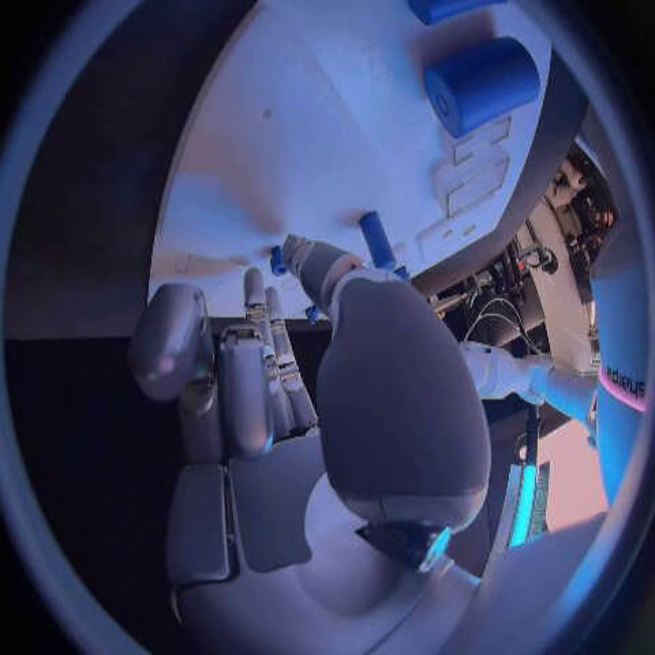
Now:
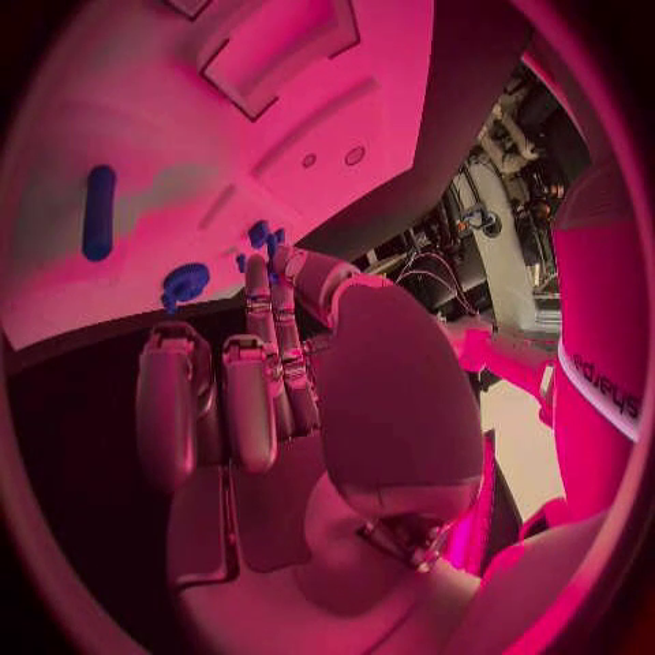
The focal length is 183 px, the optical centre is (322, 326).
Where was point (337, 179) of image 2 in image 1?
[453, 242]
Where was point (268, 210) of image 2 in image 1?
[410, 259]
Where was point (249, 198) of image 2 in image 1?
[406, 250]
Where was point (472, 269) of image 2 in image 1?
[532, 309]
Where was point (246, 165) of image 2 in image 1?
[417, 231]
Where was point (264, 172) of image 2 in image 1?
[423, 237]
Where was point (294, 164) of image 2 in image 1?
[439, 234]
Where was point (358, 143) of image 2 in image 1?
[472, 223]
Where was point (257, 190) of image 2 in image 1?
[413, 246]
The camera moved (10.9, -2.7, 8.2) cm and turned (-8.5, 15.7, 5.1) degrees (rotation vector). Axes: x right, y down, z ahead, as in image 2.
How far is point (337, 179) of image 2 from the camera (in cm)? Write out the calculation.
In image 1: (453, 242)
Lens distortion: too large to triangulate
Estimated depth: about 17.8 cm
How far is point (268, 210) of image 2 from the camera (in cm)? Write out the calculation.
In image 1: (410, 259)
Lens distortion: too large to triangulate
Estimated depth: about 17.4 cm
